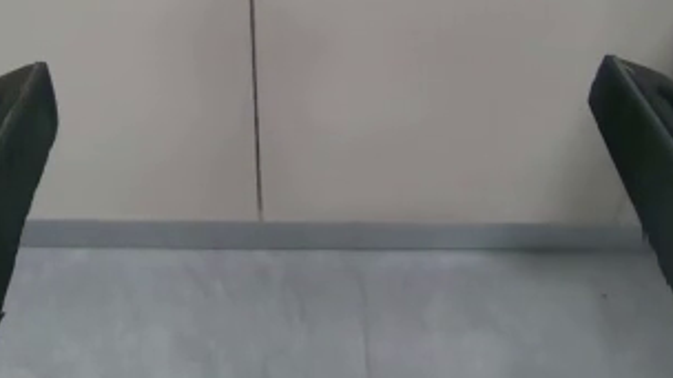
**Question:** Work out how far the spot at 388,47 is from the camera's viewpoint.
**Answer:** 69.8 cm

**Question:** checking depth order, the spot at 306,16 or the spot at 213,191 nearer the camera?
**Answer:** The spot at 306,16

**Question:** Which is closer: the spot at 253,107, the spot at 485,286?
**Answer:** The spot at 253,107

